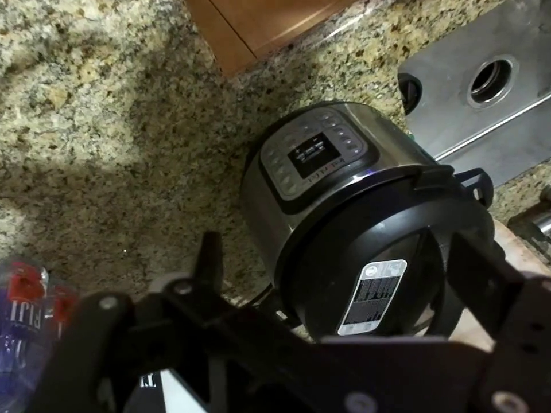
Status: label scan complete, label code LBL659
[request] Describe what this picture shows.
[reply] A silver and black electric pressure cooker sits on a speckled granite countertop beside a metal sink, with plastic bottles at the lower left and dark gripper parts along the bottom.
[request] Checking: how far is the surface at <334, 370> from my camera right now in millimetres? Format: JSON
[reply] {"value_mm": 77}
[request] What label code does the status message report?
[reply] LBL659
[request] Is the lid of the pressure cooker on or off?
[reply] On the cooker
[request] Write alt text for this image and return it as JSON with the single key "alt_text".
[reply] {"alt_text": "Electric pressure cooker on a granite counter next to a stainless steel sink, seen from a gripper camera"}
[request] please estimate depth for the sink at <462, 132>
I need it in millimetres. Format: JSON
[reply] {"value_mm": 928}
